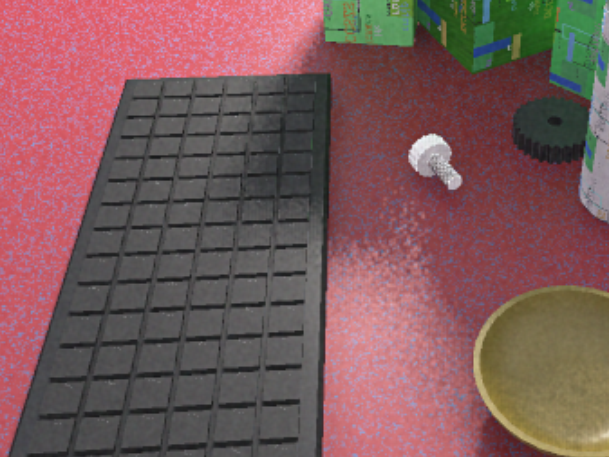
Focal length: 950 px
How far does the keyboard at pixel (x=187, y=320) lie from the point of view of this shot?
475 mm.
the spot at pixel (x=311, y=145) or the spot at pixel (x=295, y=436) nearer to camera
The spot at pixel (x=295, y=436).
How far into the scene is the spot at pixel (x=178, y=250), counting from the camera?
505 mm.
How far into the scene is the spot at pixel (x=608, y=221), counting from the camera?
507 mm.
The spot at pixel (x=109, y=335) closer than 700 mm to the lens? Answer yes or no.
Yes.
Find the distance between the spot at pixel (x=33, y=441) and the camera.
432 mm.
